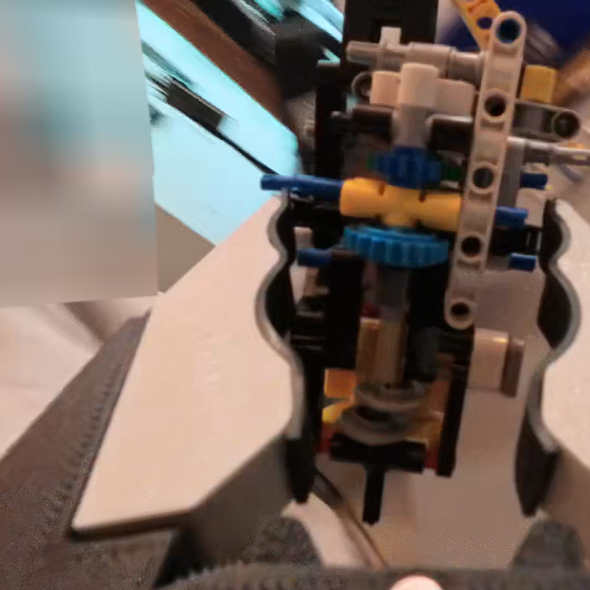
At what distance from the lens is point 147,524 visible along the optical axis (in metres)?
0.069

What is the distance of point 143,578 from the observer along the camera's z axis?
64mm

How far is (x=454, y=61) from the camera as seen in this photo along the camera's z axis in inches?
4.46

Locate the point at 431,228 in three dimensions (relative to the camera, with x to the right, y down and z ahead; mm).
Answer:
(33, -16, 118)

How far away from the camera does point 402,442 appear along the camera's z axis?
5.56 inches

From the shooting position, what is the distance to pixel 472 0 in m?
0.119

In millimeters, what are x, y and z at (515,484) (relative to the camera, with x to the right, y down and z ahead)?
(107, 89, 244)

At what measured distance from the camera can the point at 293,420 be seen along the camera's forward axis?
0.251ft

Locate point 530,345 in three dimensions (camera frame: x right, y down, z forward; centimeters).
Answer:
(14.0, 2.9, 29.1)

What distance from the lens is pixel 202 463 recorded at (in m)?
0.074

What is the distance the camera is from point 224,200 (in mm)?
4587

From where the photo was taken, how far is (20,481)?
78 mm
